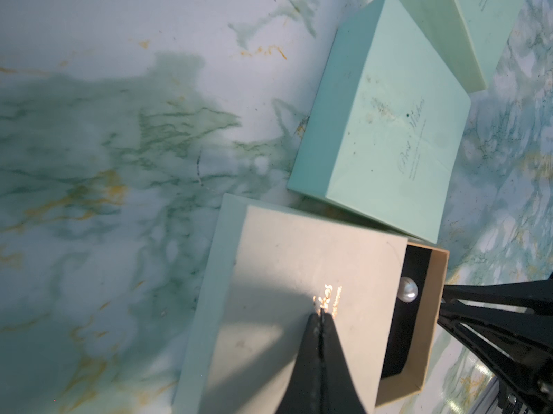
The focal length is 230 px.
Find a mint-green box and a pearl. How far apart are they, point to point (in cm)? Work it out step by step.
Mint-green box: pixel (374, 161), depth ≈ 10.7 cm
Pearl: pixel (406, 294), depth ≈ 14.0 cm
Difference in the image plane ≈ 7.5 cm
Depth difference = 14.0 - 10.7 = 3.3 cm
Straight-line distance = √(difference in the image plane² + depth difference²) = √(7.5² + 3.3²) = 8.2 cm
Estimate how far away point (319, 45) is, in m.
0.125
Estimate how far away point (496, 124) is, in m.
0.259
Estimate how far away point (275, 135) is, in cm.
11.6
